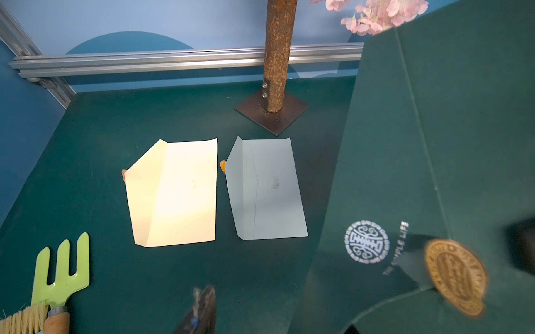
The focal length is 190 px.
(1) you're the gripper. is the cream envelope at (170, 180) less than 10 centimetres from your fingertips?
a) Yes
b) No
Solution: b)
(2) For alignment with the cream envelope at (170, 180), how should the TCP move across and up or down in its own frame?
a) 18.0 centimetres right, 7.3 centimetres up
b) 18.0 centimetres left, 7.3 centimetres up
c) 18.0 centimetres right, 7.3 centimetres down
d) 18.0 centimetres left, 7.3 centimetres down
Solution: d)
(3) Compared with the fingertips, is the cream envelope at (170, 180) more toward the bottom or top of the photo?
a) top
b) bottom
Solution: a)
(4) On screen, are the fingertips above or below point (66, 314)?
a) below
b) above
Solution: b)
